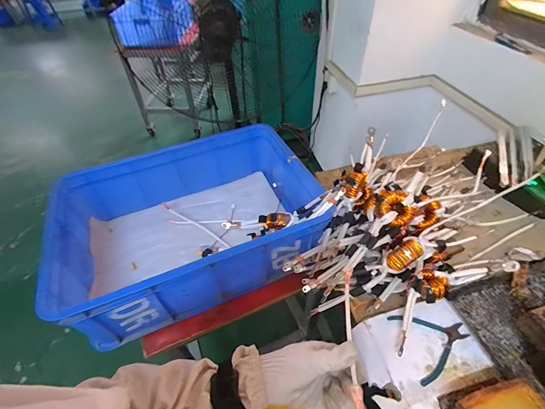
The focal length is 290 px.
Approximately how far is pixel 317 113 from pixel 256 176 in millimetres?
969

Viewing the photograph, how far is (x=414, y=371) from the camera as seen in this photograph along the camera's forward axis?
532 millimetres

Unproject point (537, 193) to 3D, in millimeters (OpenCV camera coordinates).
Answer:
(711, -30, 771)

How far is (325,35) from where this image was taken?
1.469m

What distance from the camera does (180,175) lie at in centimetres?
88.5

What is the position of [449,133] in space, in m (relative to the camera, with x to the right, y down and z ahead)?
(0.823, -0.330, 1.336)

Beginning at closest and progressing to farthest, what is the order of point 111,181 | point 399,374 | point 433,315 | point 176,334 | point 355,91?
point 399,374, point 433,315, point 176,334, point 111,181, point 355,91

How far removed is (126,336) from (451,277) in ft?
2.424

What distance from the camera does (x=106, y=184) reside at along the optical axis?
0.790 meters

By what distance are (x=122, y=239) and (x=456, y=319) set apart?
2.778 feet

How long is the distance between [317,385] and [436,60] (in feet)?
4.712

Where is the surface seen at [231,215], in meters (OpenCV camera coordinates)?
(-0.125, 0.035, 0.878)

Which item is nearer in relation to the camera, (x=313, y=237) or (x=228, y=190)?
(x=313, y=237)

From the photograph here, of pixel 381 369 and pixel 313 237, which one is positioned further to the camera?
pixel 313 237

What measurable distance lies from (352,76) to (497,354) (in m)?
1.368

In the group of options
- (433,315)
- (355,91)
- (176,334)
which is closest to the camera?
(433,315)

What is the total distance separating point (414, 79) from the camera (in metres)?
1.339

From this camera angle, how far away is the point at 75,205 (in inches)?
30.70

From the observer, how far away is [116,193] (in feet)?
2.702

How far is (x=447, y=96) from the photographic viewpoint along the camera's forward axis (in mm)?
1263

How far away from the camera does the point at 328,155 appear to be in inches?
68.93

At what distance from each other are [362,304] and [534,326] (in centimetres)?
30.3

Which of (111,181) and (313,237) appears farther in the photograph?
(111,181)
